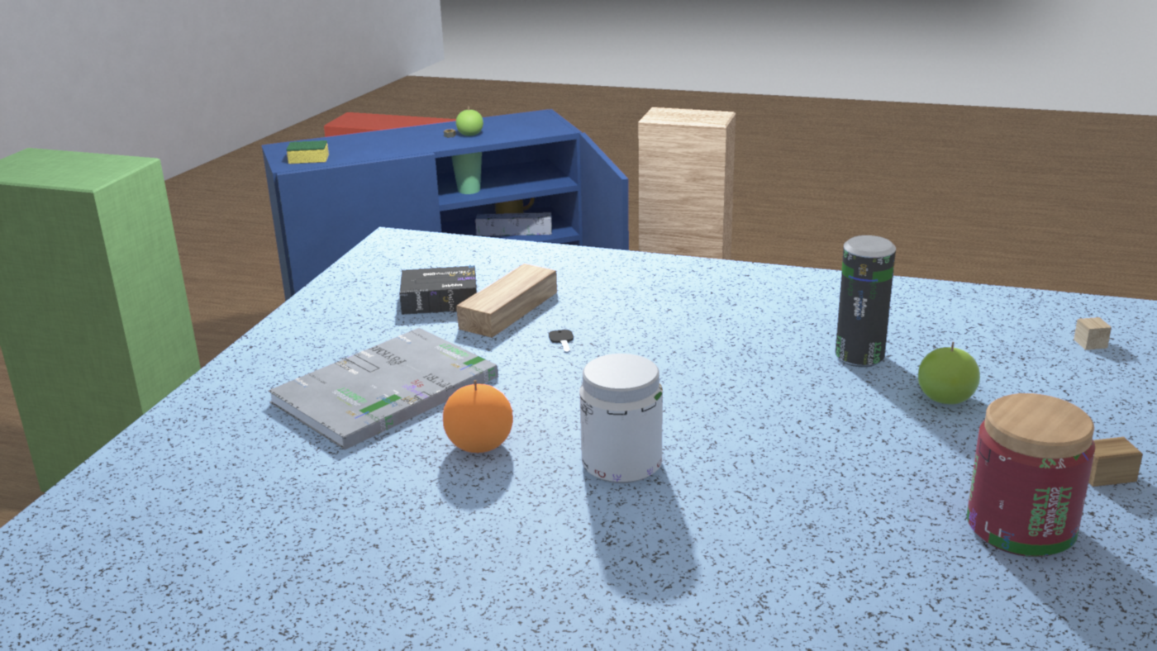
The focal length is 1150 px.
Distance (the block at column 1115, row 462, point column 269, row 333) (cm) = 91
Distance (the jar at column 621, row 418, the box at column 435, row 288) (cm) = 44
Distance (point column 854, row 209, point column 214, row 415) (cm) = 335
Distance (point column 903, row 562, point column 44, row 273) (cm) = 201
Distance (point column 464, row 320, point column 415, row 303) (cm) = 8
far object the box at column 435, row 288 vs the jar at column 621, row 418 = box
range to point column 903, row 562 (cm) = 94
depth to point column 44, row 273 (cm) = 238
